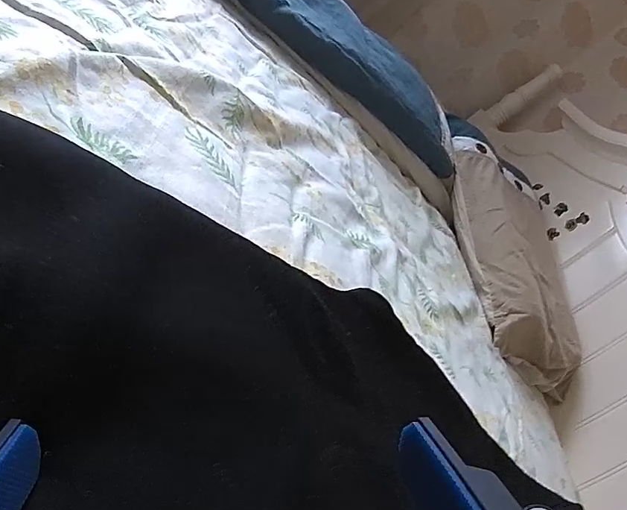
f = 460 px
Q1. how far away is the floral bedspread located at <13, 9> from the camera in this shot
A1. 20.3 centimeters

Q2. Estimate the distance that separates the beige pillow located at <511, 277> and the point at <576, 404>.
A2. 36.0 centimeters

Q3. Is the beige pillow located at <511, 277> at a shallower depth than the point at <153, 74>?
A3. no

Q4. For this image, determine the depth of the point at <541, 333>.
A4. 74.2 centimeters

